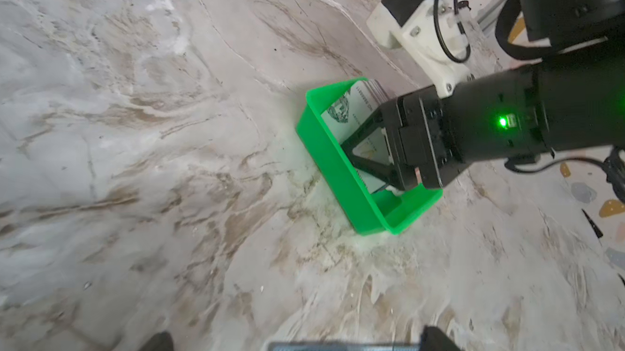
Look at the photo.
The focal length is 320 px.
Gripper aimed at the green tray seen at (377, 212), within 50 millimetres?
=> No
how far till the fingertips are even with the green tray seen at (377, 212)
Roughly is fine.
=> About 142 millimetres
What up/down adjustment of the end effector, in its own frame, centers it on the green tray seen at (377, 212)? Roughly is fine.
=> Down by 51 millimetres
